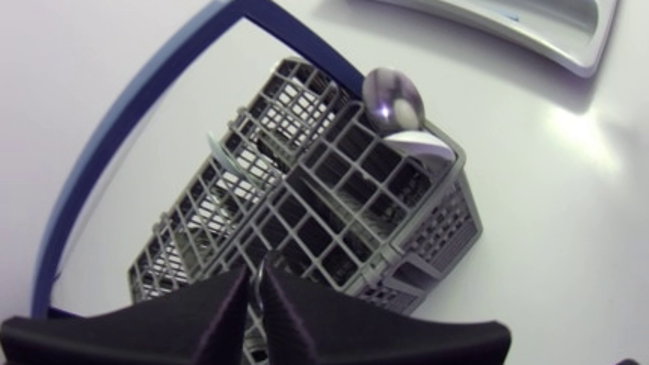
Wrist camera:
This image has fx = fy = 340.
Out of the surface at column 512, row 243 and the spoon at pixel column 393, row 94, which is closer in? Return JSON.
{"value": "spoon at pixel column 393, row 94"}
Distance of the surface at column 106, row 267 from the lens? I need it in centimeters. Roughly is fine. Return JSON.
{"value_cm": 51}
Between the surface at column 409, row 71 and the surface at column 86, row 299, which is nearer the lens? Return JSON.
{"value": "surface at column 409, row 71"}
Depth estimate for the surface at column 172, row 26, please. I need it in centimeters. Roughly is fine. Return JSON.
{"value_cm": 56}
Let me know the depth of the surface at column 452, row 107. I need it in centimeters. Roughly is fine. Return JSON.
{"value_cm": 28}
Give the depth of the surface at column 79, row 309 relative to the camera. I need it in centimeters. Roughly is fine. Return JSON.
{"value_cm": 52}
